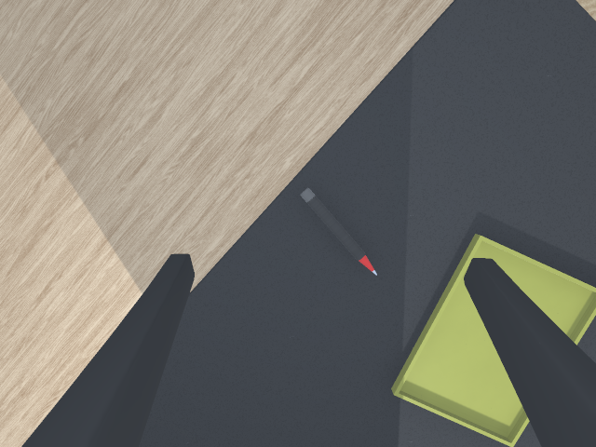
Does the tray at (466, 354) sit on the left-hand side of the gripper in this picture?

no

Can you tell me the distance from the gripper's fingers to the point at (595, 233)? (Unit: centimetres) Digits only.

40.9

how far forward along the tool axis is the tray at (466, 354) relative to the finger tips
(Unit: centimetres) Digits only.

14.0

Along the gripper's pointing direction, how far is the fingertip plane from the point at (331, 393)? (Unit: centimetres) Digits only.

11.9

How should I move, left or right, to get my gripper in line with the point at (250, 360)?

left

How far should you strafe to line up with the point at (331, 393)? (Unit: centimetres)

right: 3.0

